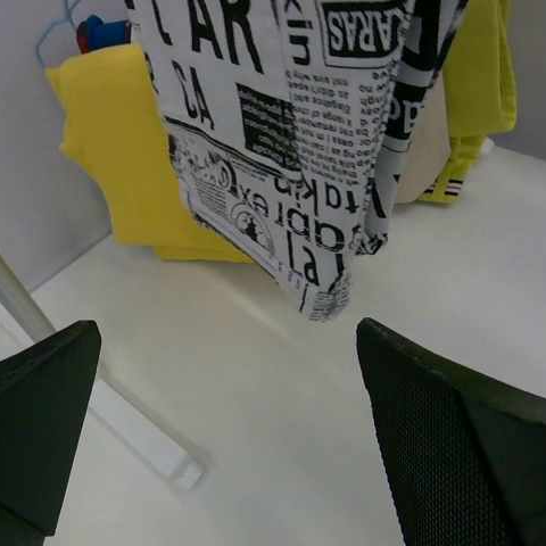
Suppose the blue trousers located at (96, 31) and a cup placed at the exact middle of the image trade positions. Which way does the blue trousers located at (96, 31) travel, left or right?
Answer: right
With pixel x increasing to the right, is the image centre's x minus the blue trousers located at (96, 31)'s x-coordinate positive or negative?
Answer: positive
